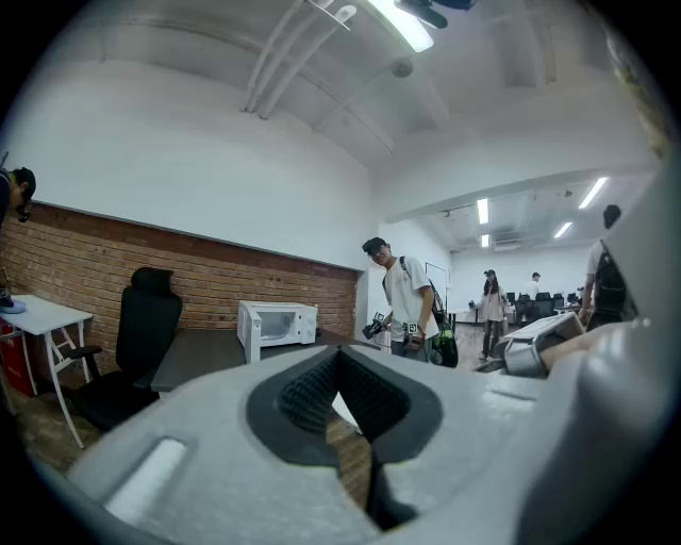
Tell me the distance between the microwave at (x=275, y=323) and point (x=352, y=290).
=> 3.8 feet
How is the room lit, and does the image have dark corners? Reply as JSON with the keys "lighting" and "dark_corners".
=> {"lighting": "bright ceiling lights", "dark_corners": true}
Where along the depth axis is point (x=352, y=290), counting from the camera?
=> I'd say 6.8 feet.
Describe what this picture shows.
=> A fisheye view past a gripper's dark jaws shows an office-like room with a brick and white wall, a black chair, a white microwave on a dark table, and several people standing around.
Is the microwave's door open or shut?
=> The microwave's door looks open.
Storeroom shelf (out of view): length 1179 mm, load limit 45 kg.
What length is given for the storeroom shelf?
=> The storeroom shelf's length is given as 1179 mm.
